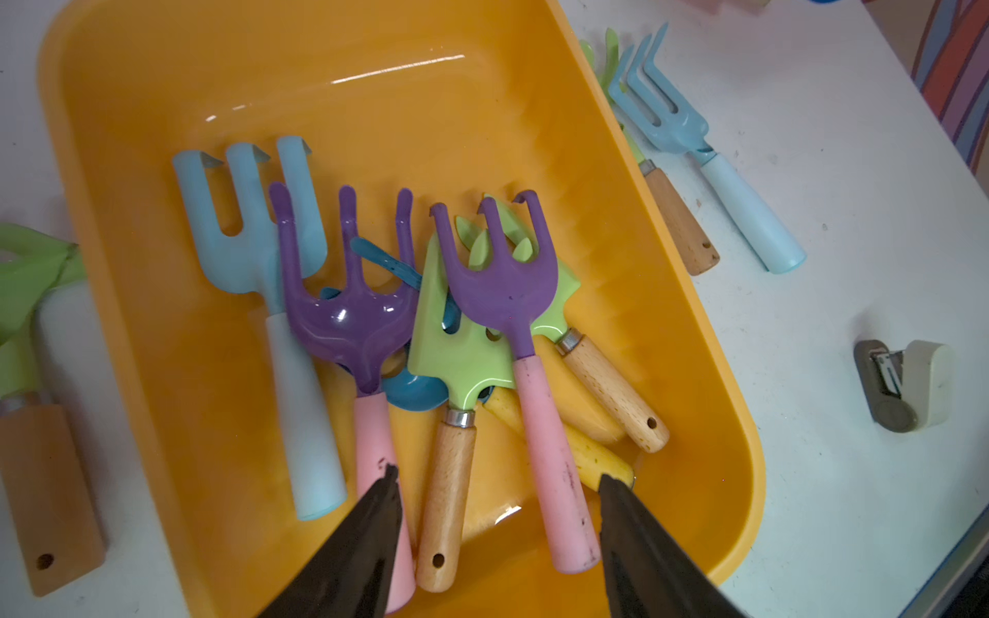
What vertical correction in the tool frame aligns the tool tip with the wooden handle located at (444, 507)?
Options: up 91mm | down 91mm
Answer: down 91mm
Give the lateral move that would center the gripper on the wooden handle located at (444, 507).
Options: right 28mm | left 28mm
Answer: left 28mm
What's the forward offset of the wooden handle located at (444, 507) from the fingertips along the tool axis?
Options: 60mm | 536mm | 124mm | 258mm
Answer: 60mm
